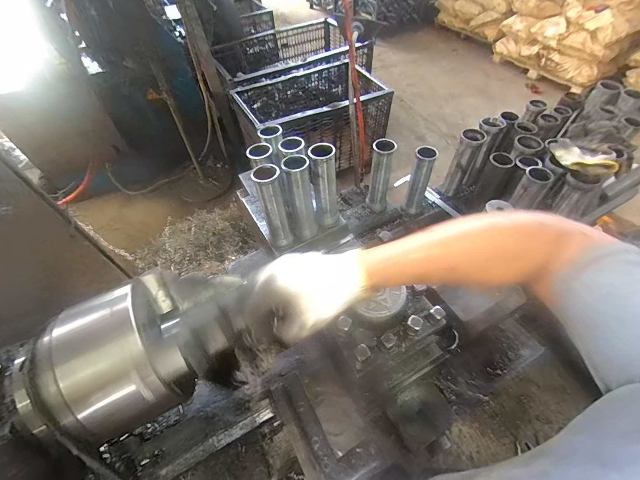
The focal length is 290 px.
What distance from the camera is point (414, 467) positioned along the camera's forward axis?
453 millimetres

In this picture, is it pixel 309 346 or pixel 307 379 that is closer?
pixel 307 379

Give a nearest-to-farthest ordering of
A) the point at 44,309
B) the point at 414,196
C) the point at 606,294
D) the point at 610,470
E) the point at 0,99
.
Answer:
1. the point at 610,470
2. the point at 606,294
3. the point at 44,309
4. the point at 414,196
5. the point at 0,99

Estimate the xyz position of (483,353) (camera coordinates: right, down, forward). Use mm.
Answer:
(304, 210, 546)

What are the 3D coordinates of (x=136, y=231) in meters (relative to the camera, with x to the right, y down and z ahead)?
(-1.230, -0.059, 1.968)

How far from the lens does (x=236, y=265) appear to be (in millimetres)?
706

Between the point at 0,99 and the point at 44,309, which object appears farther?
the point at 0,99

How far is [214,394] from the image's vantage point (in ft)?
2.09

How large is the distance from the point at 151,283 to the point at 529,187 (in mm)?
748

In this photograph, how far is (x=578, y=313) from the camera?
0.26 m

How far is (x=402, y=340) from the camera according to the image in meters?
0.41

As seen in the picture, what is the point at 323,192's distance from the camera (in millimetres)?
622

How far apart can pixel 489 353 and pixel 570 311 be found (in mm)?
335

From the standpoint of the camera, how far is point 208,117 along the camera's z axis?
2064 millimetres

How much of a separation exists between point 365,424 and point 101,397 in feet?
1.26

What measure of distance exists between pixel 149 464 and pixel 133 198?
189.4cm

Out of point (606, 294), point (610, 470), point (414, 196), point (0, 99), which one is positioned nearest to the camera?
point (610, 470)

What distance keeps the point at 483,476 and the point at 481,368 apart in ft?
0.86

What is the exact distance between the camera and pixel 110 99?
5.965ft

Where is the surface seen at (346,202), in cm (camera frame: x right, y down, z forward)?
(7.5, -10.8, 84.0)

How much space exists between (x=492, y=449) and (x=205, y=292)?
4.320 feet

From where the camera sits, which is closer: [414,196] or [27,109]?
[414,196]

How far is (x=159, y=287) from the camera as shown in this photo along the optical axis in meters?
0.48
